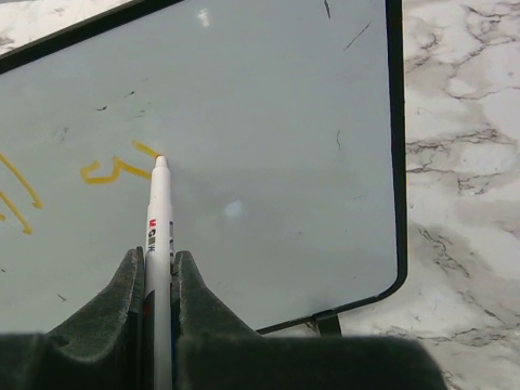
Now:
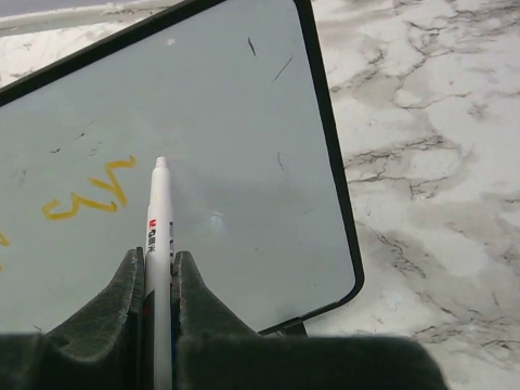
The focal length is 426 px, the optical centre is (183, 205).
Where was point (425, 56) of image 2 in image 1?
[483, 44]
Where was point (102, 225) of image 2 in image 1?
[142, 193]
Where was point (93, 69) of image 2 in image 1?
[152, 18]
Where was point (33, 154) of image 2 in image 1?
[77, 109]
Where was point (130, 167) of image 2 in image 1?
[179, 131]
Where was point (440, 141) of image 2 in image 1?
[494, 135]
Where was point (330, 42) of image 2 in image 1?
hidden
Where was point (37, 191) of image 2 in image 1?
[78, 150]
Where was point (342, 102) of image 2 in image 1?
hidden
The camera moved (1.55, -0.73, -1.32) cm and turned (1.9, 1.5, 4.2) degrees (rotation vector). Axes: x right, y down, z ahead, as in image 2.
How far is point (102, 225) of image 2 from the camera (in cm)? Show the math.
Same point in image 1: (142, 193)
Lens distortion: small
With the camera's turn undone = (142, 193) rotated by (-1.9, -1.5, -4.2) degrees = (130, 211)
Shift in x = 130 − 102 = 28 px
Pixels from centre = 130 − 183 = -53 px
Depth = (focal length × move right − pixels from centre × move ahead) ÷ shift = (426 × 1.55 − (-53) × (-1.32)) ÷ 28 = (660.3 − 69.96) ÷ 28 = 590.34 ÷ 28 = 21.1 cm
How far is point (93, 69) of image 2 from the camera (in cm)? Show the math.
Same point in image 1: (152, 18)
Lens distortion: small
With the camera's turn undone = (152, 18) rotated by (-1.9, -1.5, -4.2) degrees = (128, 37)
Shift in x = 128 − 93 = 35 px
Pixels from centre = 128 − 183 = -55 px
Depth = (focal length × move right − pixels from centre × move ahead) ÷ shift = (426 × 1.55 − (-55) × (-1.32)) ÷ 35 = (660.3 − 72.6) ÷ 35 = 587.7 ÷ 35 = 16.8 cm
